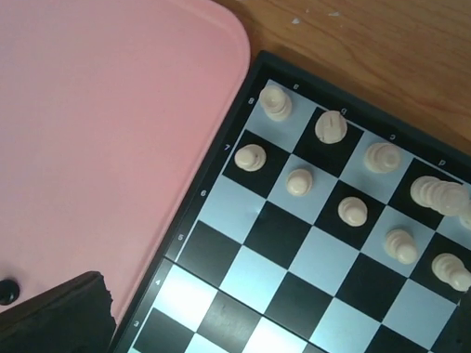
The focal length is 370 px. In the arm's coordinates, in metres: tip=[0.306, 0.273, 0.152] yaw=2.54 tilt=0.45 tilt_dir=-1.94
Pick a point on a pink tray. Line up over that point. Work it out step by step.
Pink tray: pixel (116, 69)
Going straight down, the gripper lands at: (310, 225)
Offset right in the picture ≈ -0.131 m
Offset up in the picture ≈ 0.099 m
Picture right, in the arm's axes = (cos(yaw), sin(yaw)) = (cos(2.54), sin(2.54)) = (-0.824, 0.566)
Picture up, in the arm's axes = (-sin(yaw), cos(yaw)) = (-0.566, -0.824)
Move = offset right × picture right + offset up × picture up = -0.131 × (-0.824, 0.566) + 0.099 × (-0.566, -0.824) = (0.052, -0.156) m
Goal = tip + move = (0.306, 0.273) + (0.052, -0.156) = (0.358, 0.117) m
Length of the move = √(0.052² + (-0.156)²) = 0.164 m
Lined up to begin with (within 0.02 m)? 0.164 ≥ 0.02, so no
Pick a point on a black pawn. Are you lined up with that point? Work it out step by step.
Black pawn: pixel (5, 292)
Going straight down, the gripper lands at: (310, 225)
Offset right in the picture ≈ -0.211 m
Offset up in the picture ≈ -0.054 m
Picture right, in the arm's axes = (cos(yaw), sin(yaw)) = (cos(2.54), sin(2.54)) = (-0.824, 0.566)
Picture up, in the arm's axes = (-sin(yaw), cos(yaw)) = (-0.566, -0.824)
Move = offset right × picture right + offset up × picture up = -0.211 × (-0.824, 0.566) + (-0.054) × (-0.566, -0.824) = (0.204, -0.075) m
Goal = tip + move = (0.306, 0.273) + (0.204, -0.075) = (0.510, 0.198) m
Length of the move = √(0.204² + (-0.075)²) = 0.217 m
Lined up (within 0.02 m)? 0.217 ≥ 0.02, so no
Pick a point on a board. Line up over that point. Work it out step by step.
Board: pixel (268, 297)
Going straight down, the gripper lands at: (310, 225)
Offset right in the picture ≈ -0.025 m
Offset up in the picture ≈ -0.045 m
Picture right, in the arm's axes = (cos(yaw), sin(yaw)) = (cos(2.54), sin(2.54)) = (-0.824, 0.566)
Picture up, in the arm's axes = (-sin(yaw), cos(yaw)) = (-0.566, -0.824)
Move = offset right × picture right + offset up × picture up = -0.025 × (-0.824, 0.566) + (-0.045) × (-0.566, -0.824) = (0.046, 0.023) m
Goal = tip + move = (0.306, 0.273) + (0.046, 0.023) = (0.352, 0.296) m
Length of the move = √(0.046² + 0.023²) = 0.051 m
Lined up to begin with (within 0.02 m)? 0.051 ≥ 0.02, so no
